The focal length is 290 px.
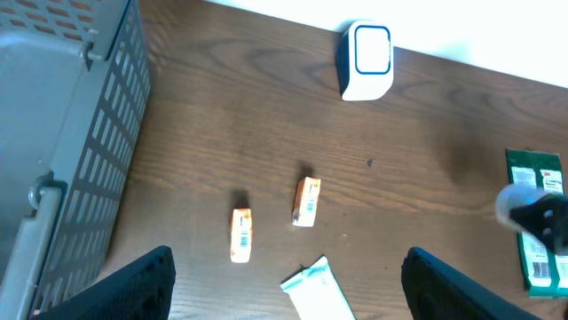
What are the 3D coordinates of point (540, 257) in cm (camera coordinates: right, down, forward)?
(52.1, 19.8, 58.3)

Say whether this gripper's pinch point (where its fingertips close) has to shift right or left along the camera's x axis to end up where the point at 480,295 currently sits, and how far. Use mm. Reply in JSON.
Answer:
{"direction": "right", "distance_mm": 44}

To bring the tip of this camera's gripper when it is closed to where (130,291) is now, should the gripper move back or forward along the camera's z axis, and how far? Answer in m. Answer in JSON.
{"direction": "back", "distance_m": 0.024}

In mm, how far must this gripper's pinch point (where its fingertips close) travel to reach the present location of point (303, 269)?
408

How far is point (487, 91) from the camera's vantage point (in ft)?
2.170

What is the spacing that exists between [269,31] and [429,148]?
398 millimetres

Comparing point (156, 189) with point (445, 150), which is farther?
point (445, 150)

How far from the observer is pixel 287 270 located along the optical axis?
1.540ft

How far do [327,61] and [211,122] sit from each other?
25.9 cm

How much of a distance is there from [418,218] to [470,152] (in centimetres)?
20.1

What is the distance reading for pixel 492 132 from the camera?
2.094 feet

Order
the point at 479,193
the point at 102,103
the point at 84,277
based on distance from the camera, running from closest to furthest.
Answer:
the point at 102,103, the point at 84,277, the point at 479,193

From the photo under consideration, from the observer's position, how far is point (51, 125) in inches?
16.83

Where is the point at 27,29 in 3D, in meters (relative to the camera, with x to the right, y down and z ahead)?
(-0.383, -0.193, 0.424)

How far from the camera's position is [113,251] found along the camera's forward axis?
41.5cm

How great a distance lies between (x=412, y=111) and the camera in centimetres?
59.7

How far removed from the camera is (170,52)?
19.68 inches

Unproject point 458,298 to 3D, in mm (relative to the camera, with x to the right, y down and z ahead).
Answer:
(40, 32, 67)

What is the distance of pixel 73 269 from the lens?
26.6cm

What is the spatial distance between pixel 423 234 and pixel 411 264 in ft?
1.690

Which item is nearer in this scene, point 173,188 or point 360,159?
point 173,188

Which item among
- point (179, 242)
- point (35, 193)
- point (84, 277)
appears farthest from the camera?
point (179, 242)

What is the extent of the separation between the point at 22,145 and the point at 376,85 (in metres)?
0.569

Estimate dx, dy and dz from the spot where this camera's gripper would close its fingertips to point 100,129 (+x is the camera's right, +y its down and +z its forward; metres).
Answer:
(-0.171, -0.062, 0.170)

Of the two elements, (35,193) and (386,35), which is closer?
(35,193)

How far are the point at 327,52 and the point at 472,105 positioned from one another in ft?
1.157

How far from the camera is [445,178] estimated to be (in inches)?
22.93
